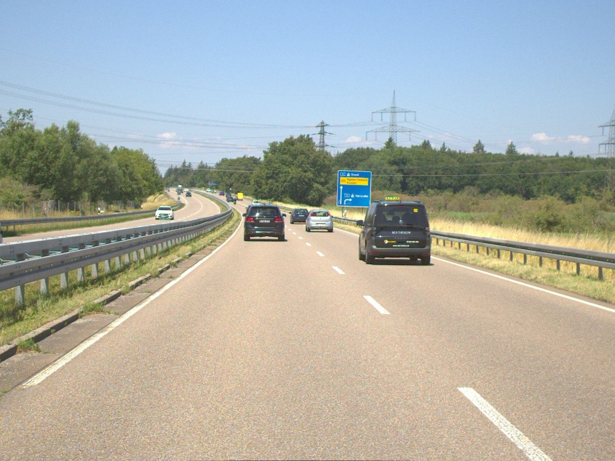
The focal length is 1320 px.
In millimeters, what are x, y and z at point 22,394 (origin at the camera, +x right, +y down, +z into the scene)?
(-2297, 1310, 10593)

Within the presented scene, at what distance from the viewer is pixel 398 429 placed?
918 cm

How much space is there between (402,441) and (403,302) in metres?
13.2

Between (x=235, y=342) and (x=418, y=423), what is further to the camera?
(x=235, y=342)

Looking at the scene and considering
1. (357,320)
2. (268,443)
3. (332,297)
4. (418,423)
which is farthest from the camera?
(332,297)

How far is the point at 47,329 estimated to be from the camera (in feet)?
50.0

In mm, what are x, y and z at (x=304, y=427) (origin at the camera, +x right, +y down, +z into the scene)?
(-19, 1358, 9130)

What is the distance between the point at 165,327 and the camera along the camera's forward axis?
1651 cm

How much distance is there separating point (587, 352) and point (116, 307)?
723 cm

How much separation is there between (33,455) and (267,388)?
336 centimetres

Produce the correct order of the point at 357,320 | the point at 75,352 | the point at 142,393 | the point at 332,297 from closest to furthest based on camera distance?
the point at 142,393
the point at 75,352
the point at 357,320
the point at 332,297

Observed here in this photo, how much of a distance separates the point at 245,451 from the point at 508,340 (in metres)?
7.68

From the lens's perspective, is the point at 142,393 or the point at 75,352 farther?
the point at 75,352

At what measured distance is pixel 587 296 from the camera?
24.0m

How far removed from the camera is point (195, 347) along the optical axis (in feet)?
46.9

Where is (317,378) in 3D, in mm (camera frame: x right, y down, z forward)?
(92, 1311, 11734)

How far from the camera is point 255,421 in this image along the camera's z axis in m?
9.40

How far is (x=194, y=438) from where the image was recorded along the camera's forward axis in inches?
340

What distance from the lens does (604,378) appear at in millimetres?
12142

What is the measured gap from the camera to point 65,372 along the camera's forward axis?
12056 millimetres

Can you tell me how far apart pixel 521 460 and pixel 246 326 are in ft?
29.5

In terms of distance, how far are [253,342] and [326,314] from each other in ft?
13.9

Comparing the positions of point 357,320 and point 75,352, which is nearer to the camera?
point 75,352
